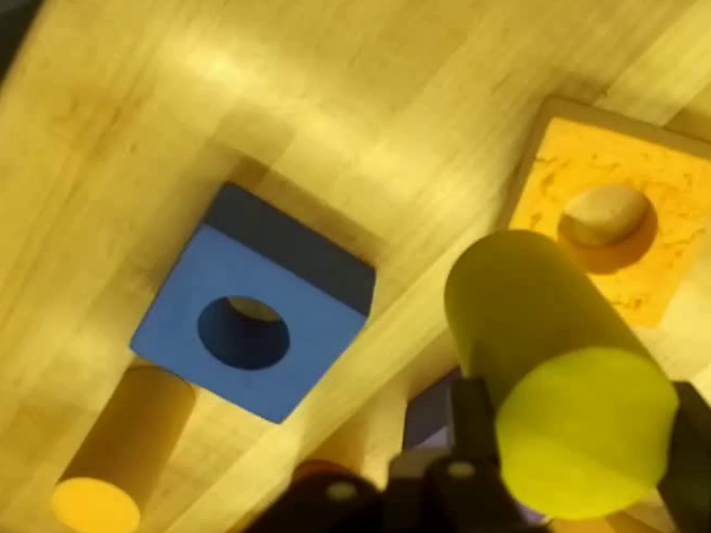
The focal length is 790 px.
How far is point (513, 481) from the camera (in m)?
0.153
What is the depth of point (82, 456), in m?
0.335
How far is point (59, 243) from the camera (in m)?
0.344
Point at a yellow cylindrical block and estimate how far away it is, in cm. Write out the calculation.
Location: (584, 398)
Edge pixels: (490, 396), (638, 341)
Size in the image = √((638 - 490)² + (396 - 341)²) = 158 px
True size ≈ 3.0 cm
Depth = focal length × true size / size in the image = 790 × 3.0 / 158 = 15.0 cm
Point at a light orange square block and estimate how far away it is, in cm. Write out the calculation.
Location: (593, 149)
Edge pixels: (525, 152), (698, 248)
Size in the image = √((698 - 525)² + (248 - 152)²) = 198 px
True size ≈ 7.7 cm
Depth = focal length × true size / size in the image = 790 × 7.7 / 198 = 30.7 cm
